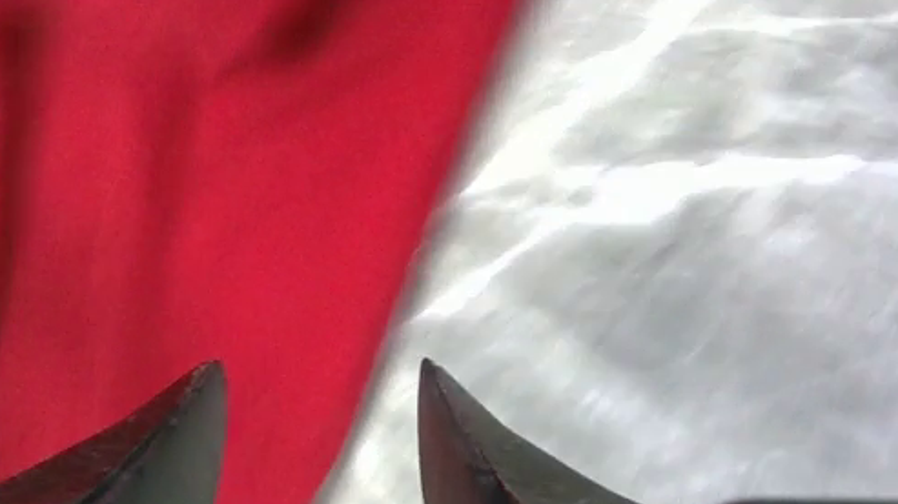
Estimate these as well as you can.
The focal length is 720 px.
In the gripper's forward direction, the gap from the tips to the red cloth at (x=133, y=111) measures 9.4 cm.
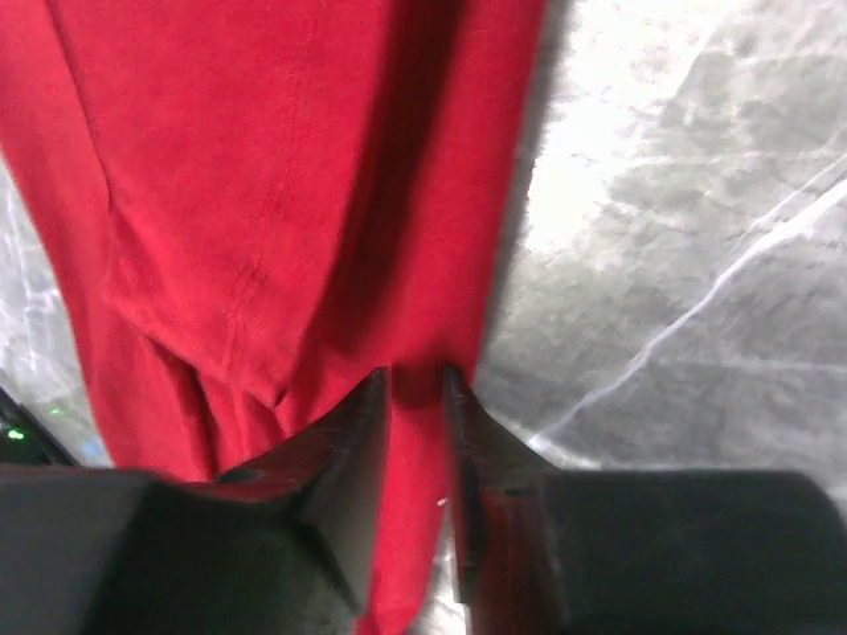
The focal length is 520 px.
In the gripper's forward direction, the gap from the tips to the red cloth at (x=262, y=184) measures 3.3 cm.
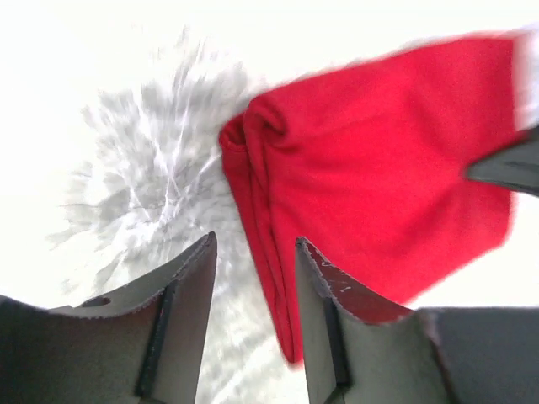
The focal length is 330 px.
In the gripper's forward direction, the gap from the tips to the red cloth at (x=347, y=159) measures 9.9 cm.
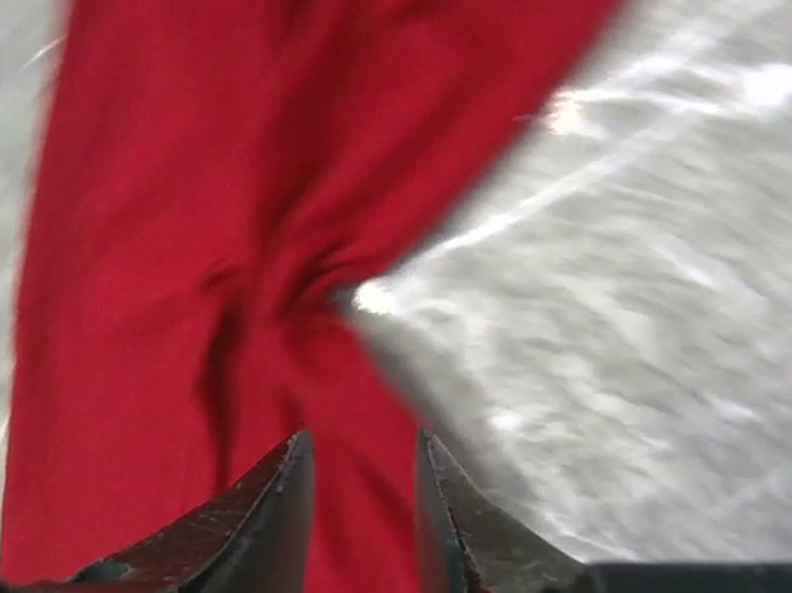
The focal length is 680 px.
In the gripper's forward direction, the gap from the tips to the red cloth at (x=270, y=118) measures 13.7 cm.
